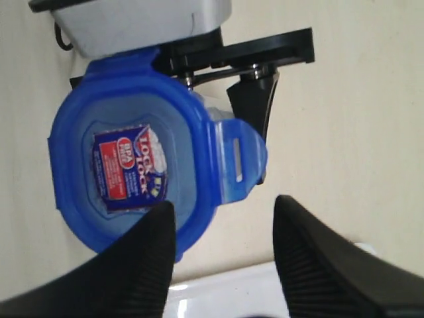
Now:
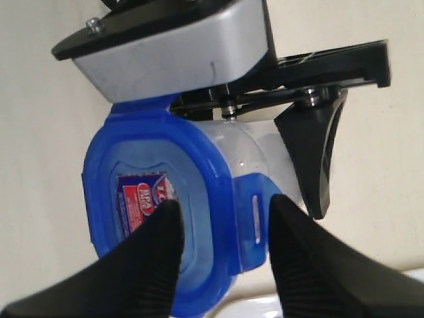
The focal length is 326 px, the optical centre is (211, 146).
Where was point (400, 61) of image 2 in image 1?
[298, 79]
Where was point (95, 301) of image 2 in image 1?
on the gripper
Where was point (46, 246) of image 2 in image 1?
out of view
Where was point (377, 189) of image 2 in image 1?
[283, 182]
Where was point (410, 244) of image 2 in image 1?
hidden
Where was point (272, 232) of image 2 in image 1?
on the gripper
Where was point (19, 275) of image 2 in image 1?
out of view
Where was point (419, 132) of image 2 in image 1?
[314, 136]
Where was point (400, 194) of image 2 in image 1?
[301, 186]
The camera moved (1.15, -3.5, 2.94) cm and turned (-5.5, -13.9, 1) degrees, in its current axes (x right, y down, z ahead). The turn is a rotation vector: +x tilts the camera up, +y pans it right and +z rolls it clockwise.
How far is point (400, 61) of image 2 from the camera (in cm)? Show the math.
Same point in image 1: (298, 79)
Lens distortion: small
Without the rotation = (298, 79) rotated by (5.5, 13.9, -1) degrees = (393, 34)
Shift in y = 34 − 61 = -27 px
Pixels from centre = 34 − 146 = -112 px
Depth = (focal length × move down − pixels from centre × move ahead) ÷ shift = (326 × (-3.5) − (-112) × 2.94) ÷ (-27) = (-1141 − (-329.28)) ÷ (-27) = -811.72 ÷ (-27) = 30.1 cm
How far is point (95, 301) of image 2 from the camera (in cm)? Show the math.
Same point in image 1: it moves with the camera, so can't triangulate
Depth by eye ≈ 5.5 cm
